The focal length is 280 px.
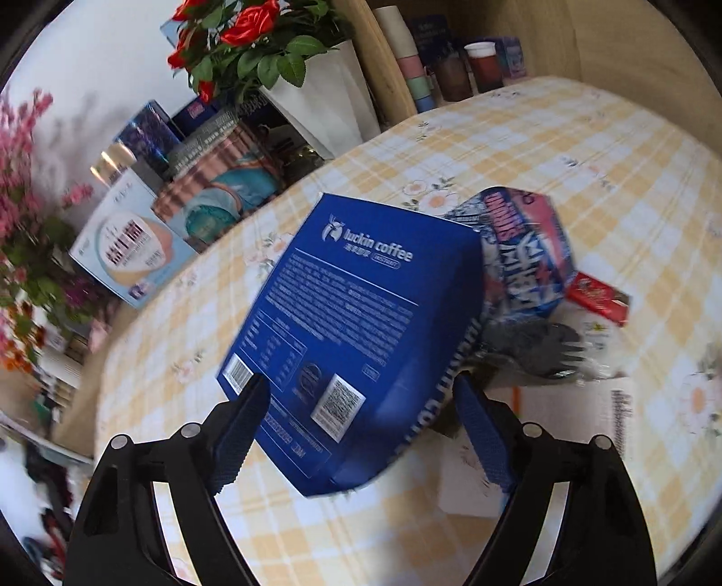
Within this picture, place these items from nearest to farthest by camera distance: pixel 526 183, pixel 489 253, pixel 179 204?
1. pixel 489 253
2. pixel 526 183
3. pixel 179 204

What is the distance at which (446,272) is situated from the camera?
0.118 meters

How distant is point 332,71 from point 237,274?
12.45 inches

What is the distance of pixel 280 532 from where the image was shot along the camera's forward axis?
0.416 feet

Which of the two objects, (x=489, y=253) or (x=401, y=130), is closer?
(x=489, y=253)

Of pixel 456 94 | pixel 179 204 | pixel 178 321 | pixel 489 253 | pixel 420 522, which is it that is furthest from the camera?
pixel 456 94

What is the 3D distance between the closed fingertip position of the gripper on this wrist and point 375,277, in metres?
0.047

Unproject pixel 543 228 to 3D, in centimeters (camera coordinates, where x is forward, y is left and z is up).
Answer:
(14.0, -11.4, 4.4)

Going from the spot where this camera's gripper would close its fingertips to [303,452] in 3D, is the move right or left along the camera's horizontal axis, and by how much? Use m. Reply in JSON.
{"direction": "left", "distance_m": 0.027}

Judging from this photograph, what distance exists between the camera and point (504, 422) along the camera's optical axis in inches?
2.86

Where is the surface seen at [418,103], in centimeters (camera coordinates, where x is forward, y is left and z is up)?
(38.6, -10.4, 34.0)

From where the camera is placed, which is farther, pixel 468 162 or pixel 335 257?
pixel 468 162

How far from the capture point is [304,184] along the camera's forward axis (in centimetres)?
36.7

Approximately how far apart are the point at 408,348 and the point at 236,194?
0.381 metres

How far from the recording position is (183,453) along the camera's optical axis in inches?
2.22

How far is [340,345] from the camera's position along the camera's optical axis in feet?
0.439

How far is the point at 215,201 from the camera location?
371 millimetres

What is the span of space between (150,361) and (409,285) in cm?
37.2

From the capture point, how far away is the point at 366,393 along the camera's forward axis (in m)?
0.119

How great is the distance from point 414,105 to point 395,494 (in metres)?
0.480

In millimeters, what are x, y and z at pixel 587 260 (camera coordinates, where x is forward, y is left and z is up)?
(144, -159, 27)

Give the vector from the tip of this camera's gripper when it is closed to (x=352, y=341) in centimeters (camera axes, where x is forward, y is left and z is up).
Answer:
(0.1, 0.3, 1.5)

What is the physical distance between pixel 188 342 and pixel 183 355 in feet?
0.056

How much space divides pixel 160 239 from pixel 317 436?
52.0 cm

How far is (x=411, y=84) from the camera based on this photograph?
0.359 metres

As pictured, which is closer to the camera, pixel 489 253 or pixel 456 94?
pixel 489 253

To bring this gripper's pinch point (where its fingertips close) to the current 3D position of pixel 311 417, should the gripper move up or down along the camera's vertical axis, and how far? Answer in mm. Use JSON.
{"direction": "down", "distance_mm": 23}
